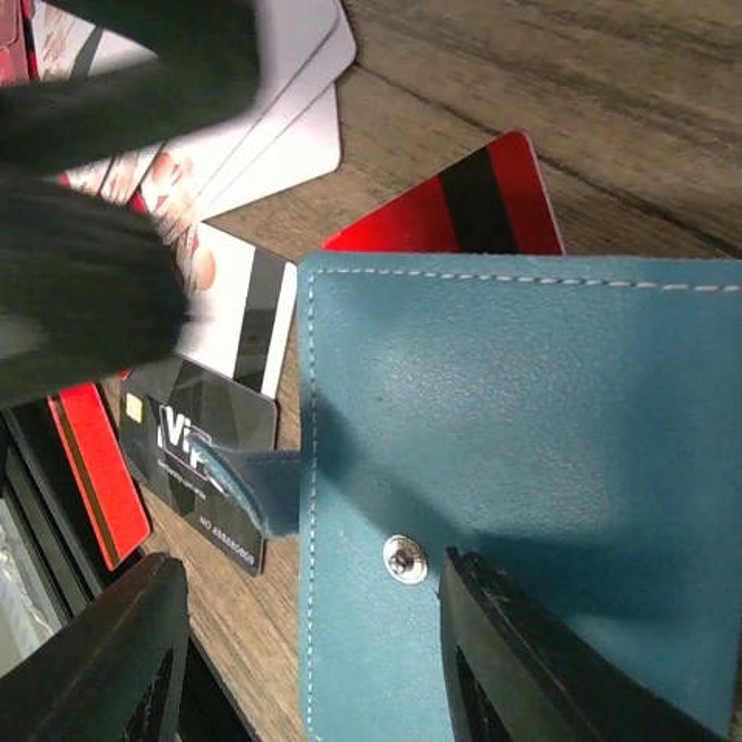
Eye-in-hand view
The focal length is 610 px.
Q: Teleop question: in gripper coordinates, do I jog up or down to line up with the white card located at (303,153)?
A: Up.
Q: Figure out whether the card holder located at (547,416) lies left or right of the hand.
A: Right.
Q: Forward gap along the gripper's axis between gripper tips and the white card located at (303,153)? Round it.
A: 8 cm.
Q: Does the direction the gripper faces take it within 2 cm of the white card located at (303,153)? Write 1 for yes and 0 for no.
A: 0
